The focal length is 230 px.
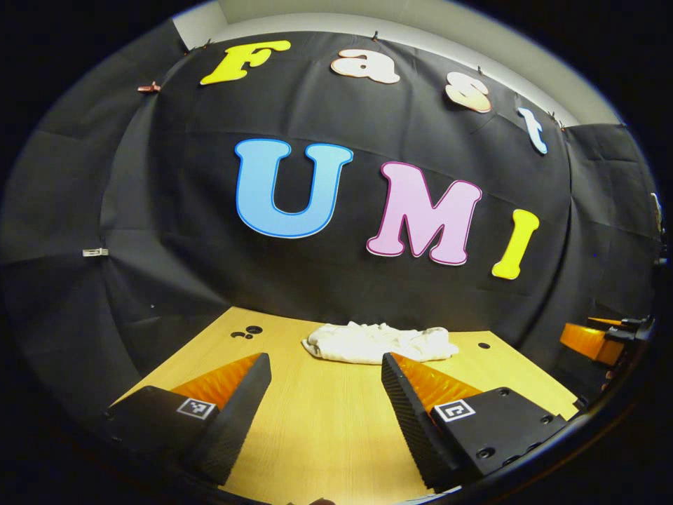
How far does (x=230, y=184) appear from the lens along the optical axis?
0.565 m

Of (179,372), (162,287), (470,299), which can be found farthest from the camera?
(470,299)

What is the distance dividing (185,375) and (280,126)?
29.54 inches

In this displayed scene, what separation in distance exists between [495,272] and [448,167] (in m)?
0.455

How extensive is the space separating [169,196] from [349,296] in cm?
69.9

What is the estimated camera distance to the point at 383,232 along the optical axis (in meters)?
0.626

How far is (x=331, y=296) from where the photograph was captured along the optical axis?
70.2 centimetres

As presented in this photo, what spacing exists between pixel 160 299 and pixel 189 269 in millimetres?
172

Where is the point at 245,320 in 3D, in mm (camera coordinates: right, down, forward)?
(-297, 249, 657)

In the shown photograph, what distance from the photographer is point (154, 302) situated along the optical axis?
0.573 m

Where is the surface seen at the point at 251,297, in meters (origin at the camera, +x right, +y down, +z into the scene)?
(-0.288, 0.173, 0.707)

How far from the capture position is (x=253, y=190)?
575mm

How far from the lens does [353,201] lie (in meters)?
0.603

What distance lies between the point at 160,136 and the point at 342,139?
60.8cm

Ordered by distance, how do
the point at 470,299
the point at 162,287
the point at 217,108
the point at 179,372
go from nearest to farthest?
1. the point at 179,372
2. the point at 217,108
3. the point at 162,287
4. the point at 470,299

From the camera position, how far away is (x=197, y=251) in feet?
2.053

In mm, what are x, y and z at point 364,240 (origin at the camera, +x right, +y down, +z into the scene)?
(80, -40, 641)

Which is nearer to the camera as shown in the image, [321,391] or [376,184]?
[321,391]

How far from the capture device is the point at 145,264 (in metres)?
0.546

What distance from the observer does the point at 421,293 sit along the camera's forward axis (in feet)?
2.277

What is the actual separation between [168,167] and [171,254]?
33.1cm

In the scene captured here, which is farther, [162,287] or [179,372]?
[162,287]

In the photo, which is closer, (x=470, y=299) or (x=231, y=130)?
(x=231, y=130)
